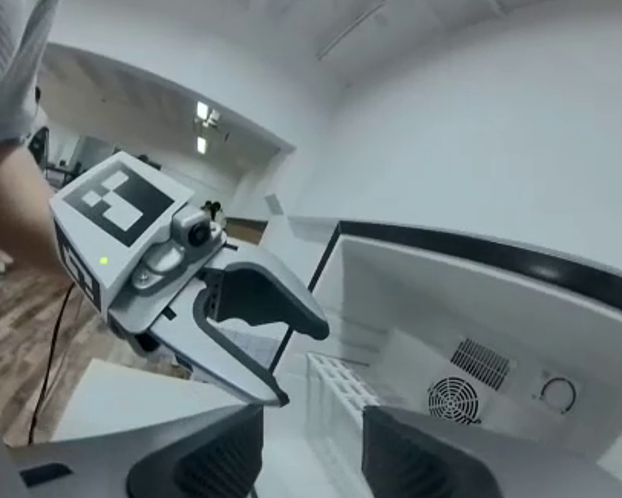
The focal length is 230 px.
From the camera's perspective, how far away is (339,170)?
5.942 ft

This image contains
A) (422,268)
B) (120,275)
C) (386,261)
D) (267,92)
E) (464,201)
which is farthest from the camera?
(267,92)

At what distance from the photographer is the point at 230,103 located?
1.949m

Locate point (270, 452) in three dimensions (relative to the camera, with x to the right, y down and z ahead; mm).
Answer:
(-70, 345, 297)

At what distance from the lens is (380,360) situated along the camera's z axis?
0.421m

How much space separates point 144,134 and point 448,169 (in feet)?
16.494

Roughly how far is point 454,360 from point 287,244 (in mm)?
1913

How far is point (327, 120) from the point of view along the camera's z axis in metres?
2.398

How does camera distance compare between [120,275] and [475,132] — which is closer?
[120,275]

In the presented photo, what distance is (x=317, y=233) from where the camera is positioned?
1.791 m

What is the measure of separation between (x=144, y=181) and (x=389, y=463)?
20.6 centimetres

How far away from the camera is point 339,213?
5.059 ft

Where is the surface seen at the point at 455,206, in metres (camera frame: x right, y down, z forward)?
(0.578, -0.190, 0.860)

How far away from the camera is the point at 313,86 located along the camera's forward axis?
2.265 metres

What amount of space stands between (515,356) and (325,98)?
2.746m

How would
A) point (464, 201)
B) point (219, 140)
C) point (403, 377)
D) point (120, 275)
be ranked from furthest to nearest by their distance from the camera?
point (219, 140) → point (464, 201) → point (403, 377) → point (120, 275)

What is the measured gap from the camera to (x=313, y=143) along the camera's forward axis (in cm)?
237.4

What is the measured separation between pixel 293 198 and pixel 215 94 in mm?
1223

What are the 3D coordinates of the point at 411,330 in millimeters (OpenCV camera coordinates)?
(195, 150, 404)

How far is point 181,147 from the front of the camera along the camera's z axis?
410.7 centimetres

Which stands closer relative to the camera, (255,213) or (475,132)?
(475,132)

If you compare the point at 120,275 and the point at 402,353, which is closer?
the point at 120,275

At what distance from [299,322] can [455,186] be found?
3.317 ft
